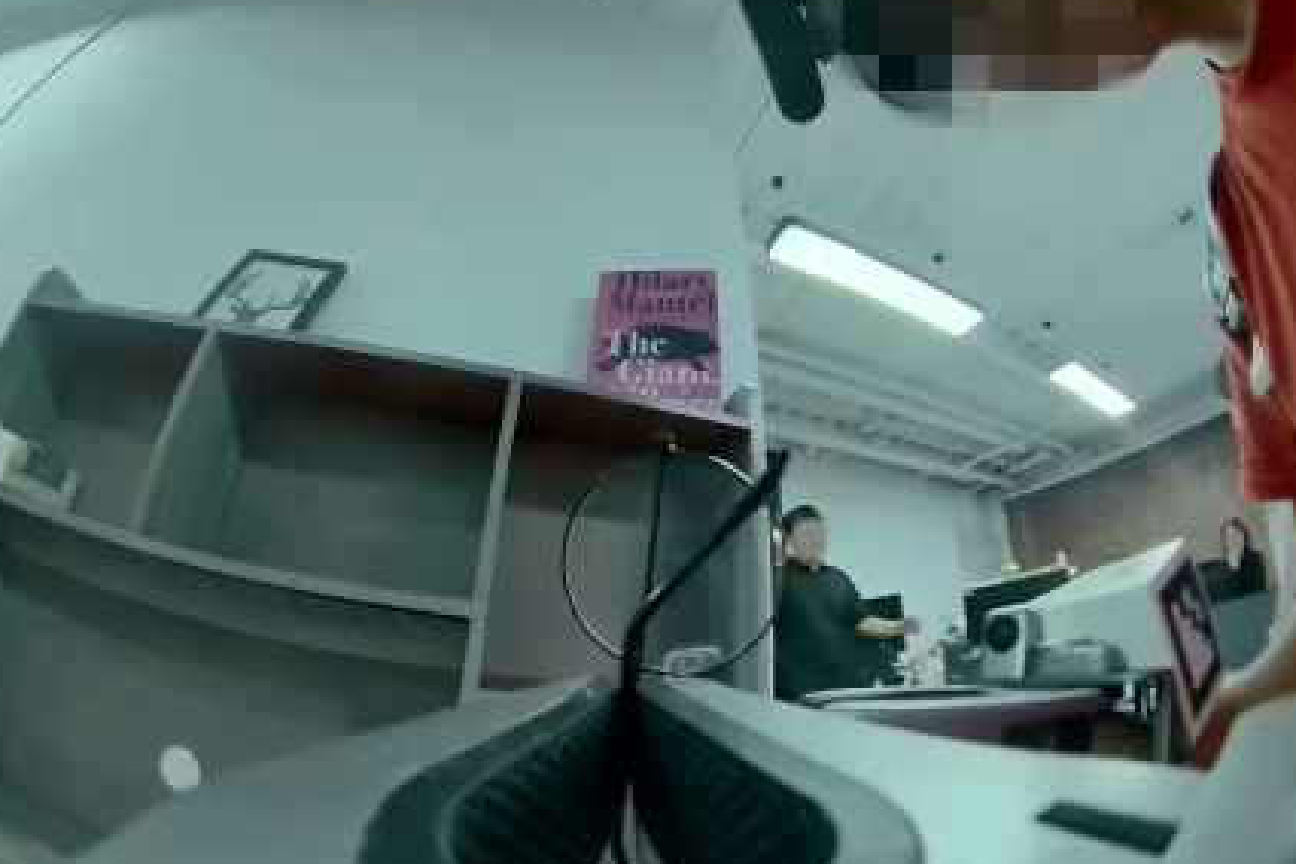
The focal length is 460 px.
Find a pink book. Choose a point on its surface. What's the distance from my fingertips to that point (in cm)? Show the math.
Where the fingertips would meet: at (646, 655), depth ≈ 11.0 cm
Pink book: at (655, 339), depth ≈ 55.3 cm
Ahead = object depth - fingertip depth = 55.3 - 11.0 = 44.3 cm
Right of the fingertips ≈ 4.2 cm
Down from the fingertips ≈ -18.3 cm
Straight-line distance = √(ahead² + right² + down²) = √(44.3² + 4.2² + (-18.3)²) = 48.1 cm
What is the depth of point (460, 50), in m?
0.871
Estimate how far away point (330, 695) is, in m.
0.378
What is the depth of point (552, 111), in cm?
83.6
